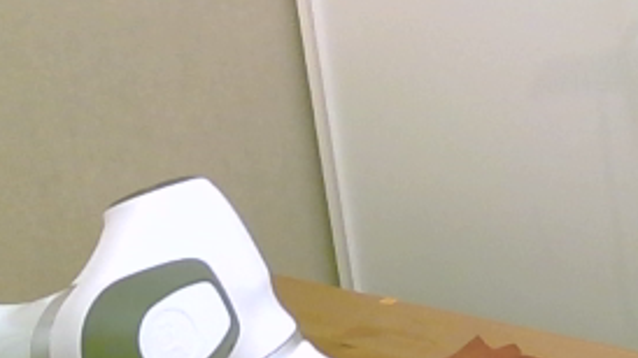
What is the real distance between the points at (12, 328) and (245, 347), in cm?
14.0
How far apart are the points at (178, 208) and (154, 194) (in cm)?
1.7
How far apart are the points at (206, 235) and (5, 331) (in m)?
0.132
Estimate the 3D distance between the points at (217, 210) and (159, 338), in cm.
10.8
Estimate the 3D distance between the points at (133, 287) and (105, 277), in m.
0.021
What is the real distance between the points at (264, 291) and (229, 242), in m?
0.041
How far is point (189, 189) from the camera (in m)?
0.586
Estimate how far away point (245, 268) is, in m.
0.591
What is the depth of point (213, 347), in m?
0.533
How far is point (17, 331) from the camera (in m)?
0.540
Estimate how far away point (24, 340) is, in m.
0.529
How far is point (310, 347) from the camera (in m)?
0.611
